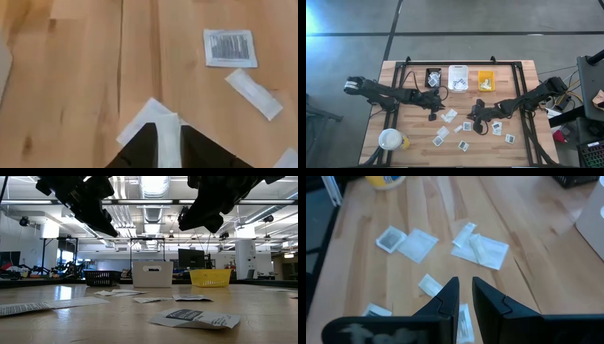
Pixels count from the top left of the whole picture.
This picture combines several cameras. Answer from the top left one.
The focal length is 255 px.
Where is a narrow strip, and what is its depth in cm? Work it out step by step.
Location: (253, 94)
Endpoints: (232, 73), (277, 114)
Size in the image = sqrt((277 - 232)^2 + (114 - 73)^2) = 61 px
Real size: about 6.0 cm
Depth = focal length * real size / size in the image = 255 * 6.0 / 61 = 25.1 cm
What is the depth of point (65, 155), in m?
0.229
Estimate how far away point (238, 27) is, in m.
0.301
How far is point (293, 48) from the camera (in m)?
0.287
